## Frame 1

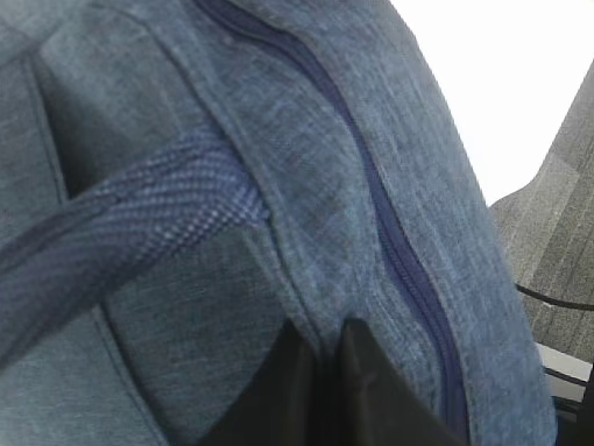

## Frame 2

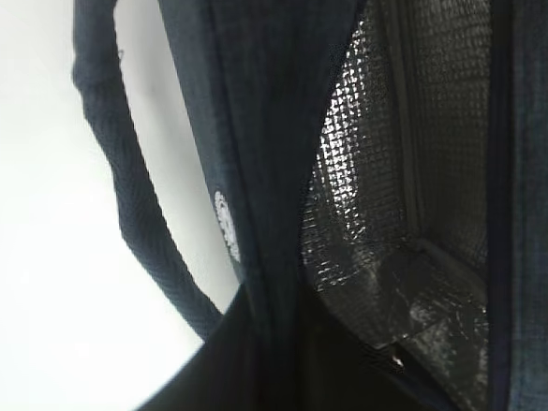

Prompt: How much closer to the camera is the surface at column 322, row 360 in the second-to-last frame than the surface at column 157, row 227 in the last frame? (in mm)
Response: 123 millimeters.

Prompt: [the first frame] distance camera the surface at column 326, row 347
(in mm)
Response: 102 millimeters.

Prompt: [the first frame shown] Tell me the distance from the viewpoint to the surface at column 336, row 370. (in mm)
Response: 98 millimeters.

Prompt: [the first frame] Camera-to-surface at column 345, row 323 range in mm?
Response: 107 millimeters.

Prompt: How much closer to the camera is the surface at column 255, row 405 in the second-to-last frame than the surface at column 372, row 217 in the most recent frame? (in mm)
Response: 145 millimeters.

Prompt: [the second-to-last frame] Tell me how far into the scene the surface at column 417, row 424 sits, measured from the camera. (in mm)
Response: 81 millimeters.

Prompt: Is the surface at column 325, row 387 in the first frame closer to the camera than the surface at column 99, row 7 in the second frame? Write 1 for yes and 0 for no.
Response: 1

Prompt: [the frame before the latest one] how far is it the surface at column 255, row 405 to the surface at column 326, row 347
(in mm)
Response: 20 millimeters.

